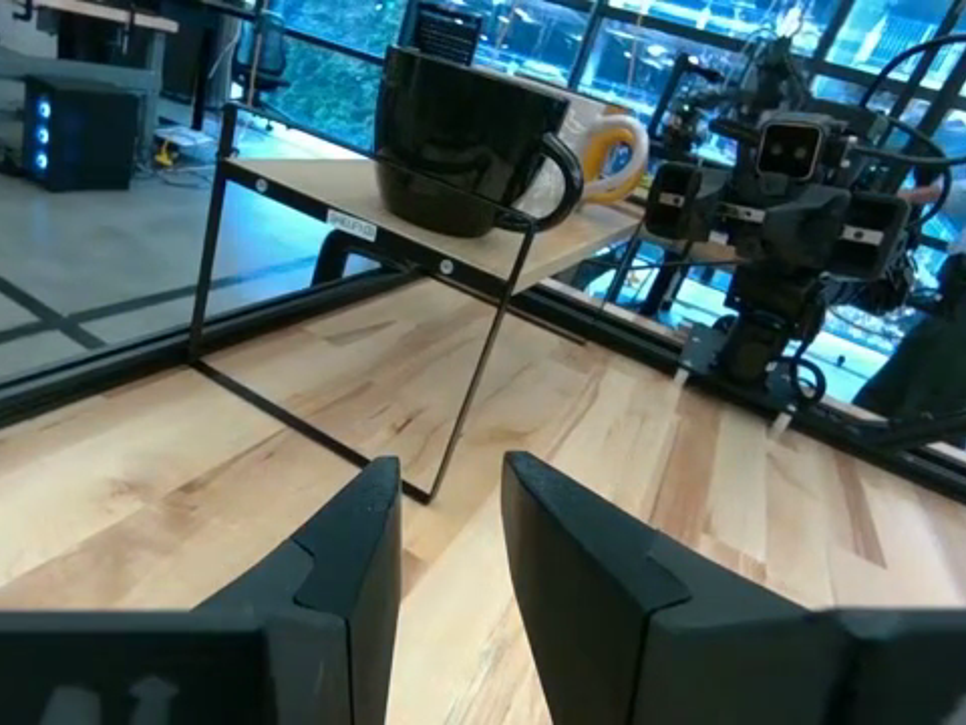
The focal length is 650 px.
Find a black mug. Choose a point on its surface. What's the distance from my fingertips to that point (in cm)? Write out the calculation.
Where the fingertips would meet: pixel (449, 483), depth ~ 11.0 cm
Black mug: pixel (465, 123), depth ~ 34.0 cm
Ahead = object depth - fingertip depth = 34.0 - 11.0 = 23.0 cm
Right of the fingertips ~ 3.0 cm
Down from the fingertips ~ -14.7 cm
Total distance = sqrt(ahead**2 + right**2 + down**2) = sqrt(23.0**2 + 3.0**2 + (-14.7)**2) = 27.5 cm
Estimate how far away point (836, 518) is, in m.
0.529
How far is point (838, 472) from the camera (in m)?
0.613
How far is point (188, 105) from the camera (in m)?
4.652
